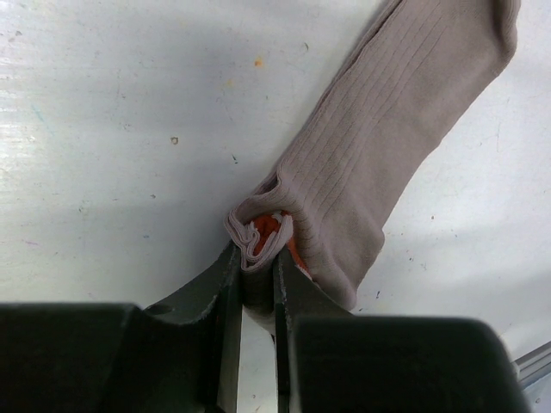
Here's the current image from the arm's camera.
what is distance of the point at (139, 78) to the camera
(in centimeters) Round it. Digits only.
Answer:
11
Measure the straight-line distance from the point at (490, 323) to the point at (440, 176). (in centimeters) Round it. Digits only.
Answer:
23
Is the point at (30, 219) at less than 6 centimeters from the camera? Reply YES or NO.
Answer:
NO
